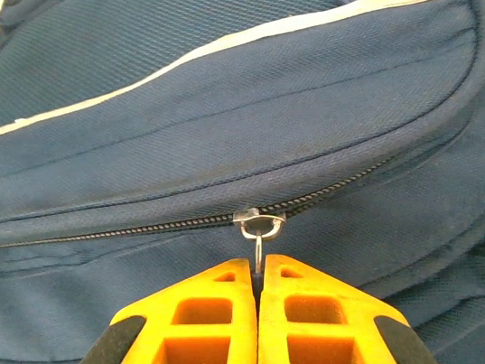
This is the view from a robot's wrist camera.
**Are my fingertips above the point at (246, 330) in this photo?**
Yes

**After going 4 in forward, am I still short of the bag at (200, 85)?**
No

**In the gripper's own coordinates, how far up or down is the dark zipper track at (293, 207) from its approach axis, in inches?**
Up: 0.5 in

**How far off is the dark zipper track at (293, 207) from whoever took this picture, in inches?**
4.0 in

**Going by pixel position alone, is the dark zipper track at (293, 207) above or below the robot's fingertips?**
Above

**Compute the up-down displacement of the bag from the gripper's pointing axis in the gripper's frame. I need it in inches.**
Up: 1.5 in

